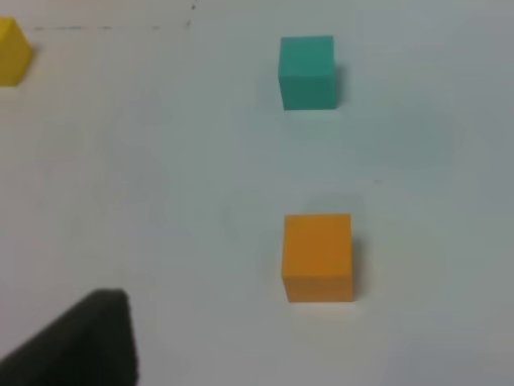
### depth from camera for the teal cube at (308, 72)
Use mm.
Roughly 441 mm.

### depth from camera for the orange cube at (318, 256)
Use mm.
Roughly 349 mm.

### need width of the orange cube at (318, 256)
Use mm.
Roughly 41 mm.

